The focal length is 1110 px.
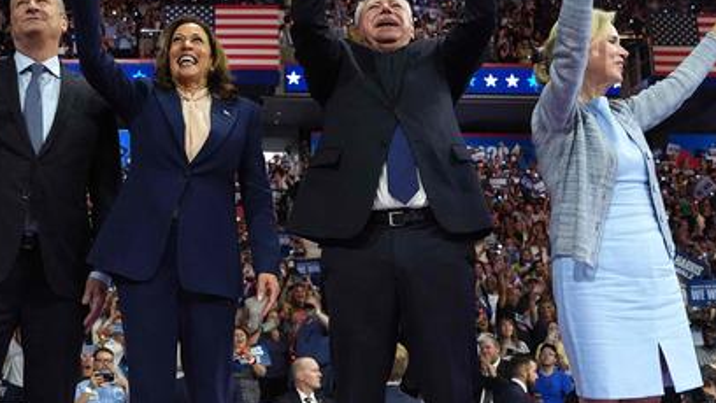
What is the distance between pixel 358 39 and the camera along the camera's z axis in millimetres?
3382

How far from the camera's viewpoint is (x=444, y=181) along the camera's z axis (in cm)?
303

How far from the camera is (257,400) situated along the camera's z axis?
338 inches

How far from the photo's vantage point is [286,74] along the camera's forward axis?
18.2 metres

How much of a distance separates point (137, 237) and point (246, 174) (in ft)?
1.38

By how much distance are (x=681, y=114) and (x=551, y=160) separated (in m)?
18.7

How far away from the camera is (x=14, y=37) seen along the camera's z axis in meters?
3.35

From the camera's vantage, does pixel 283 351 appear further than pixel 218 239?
Yes

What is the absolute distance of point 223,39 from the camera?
17.0 meters

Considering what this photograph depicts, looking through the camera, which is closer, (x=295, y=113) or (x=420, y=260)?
(x=420, y=260)

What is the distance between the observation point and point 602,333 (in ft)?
10.1

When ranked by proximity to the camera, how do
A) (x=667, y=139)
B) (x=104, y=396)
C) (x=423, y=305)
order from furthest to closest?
(x=667, y=139), (x=104, y=396), (x=423, y=305)

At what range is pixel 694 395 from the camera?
6.48 meters

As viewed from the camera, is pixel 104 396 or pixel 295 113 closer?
pixel 104 396

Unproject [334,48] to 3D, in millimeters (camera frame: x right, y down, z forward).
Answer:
(-69, -447, 3211)

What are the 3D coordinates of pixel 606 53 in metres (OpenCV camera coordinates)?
(0.73, -0.44, 3.29)

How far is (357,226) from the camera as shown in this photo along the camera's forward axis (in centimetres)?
297

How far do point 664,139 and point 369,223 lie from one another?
20461 millimetres

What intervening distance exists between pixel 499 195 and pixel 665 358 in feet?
49.0

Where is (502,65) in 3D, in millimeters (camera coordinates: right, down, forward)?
(2483, -2340, 19159)

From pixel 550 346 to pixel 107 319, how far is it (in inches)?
153

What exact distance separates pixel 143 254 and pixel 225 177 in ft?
1.15

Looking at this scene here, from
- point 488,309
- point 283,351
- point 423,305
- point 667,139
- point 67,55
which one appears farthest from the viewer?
point 667,139
